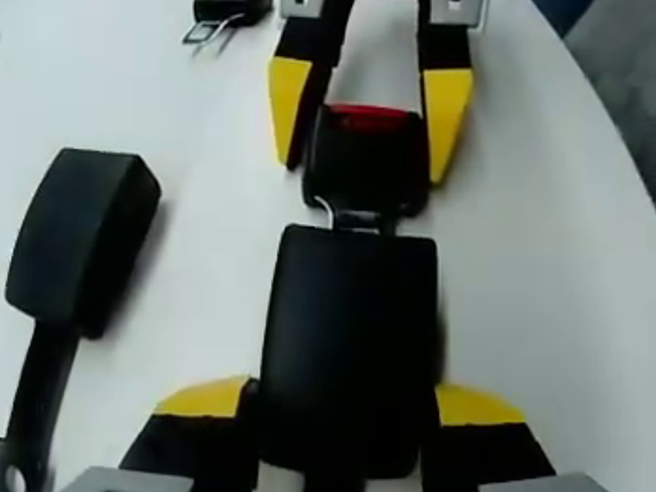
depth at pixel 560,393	0.124 m
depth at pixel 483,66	0.221 m
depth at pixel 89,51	0.242 m
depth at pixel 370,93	0.205 m
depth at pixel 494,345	0.136 m
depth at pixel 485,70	0.218 m
